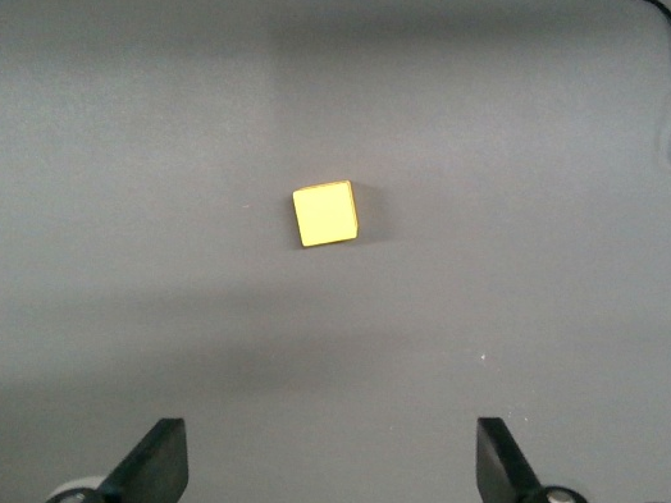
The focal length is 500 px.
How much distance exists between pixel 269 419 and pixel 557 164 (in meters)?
0.394

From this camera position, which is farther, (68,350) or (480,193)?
(68,350)

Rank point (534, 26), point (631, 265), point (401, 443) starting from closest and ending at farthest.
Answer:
point (534, 26) → point (631, 265) → point (401, 443)

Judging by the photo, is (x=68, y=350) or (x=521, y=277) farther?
(x=68, y=350)

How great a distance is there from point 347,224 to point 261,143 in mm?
121

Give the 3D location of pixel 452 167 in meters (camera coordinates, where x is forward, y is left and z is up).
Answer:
(0.475, -0.113, 0.081)

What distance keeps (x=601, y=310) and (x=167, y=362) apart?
45.4cm

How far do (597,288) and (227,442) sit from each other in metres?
0.422

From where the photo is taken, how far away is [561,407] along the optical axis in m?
0.511

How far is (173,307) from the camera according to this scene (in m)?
0.517

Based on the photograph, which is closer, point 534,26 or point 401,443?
point 534,26

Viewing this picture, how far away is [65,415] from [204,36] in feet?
1.395

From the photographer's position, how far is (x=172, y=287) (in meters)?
0.514

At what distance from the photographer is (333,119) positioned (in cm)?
47.5

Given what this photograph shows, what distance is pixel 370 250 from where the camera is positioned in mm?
494

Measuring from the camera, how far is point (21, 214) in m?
0.510

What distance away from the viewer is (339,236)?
445 mm

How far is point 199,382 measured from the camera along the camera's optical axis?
530 mm

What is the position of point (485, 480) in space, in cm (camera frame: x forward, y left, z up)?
(13.5, -4.2, -6.4)

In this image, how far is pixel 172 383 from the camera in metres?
0.532

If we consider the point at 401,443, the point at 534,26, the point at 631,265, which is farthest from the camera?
the point at 401,443

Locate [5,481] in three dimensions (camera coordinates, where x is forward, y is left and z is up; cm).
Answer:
(56.6, 37.3, -26.1)

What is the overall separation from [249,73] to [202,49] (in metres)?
0.048
